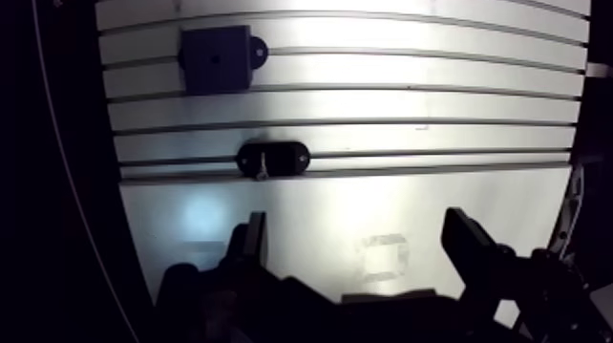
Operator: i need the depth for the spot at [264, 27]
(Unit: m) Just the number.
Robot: 0.449
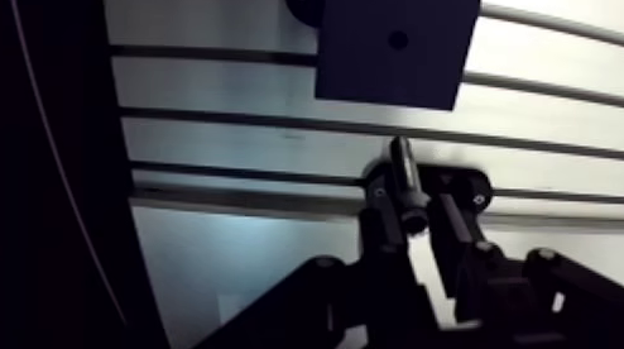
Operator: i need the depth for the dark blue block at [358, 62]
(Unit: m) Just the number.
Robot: 0.233
